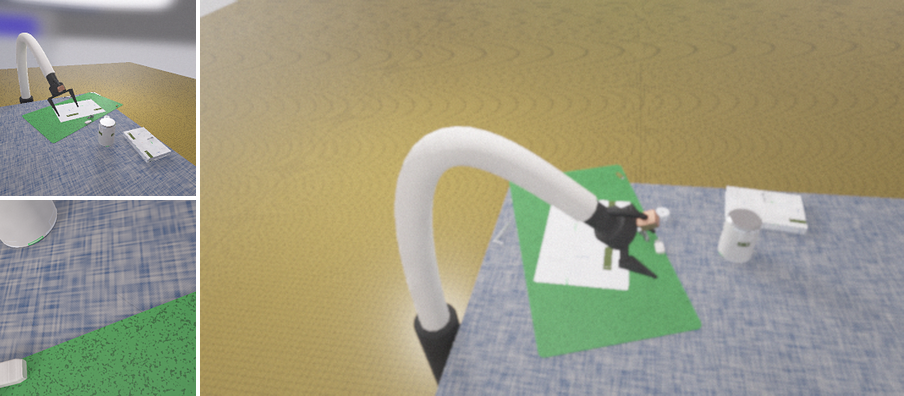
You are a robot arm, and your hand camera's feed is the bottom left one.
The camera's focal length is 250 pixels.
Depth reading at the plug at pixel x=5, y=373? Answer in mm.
about 200 millimeters
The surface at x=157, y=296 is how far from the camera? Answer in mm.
about 215 millimeters
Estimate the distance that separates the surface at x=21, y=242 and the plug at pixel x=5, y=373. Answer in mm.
about 138 millimeters
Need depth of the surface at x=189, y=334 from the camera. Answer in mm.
about 192 millimeters
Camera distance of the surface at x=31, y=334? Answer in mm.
about 226 millimeters
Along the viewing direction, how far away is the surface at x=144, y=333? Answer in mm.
about 200 millimeters
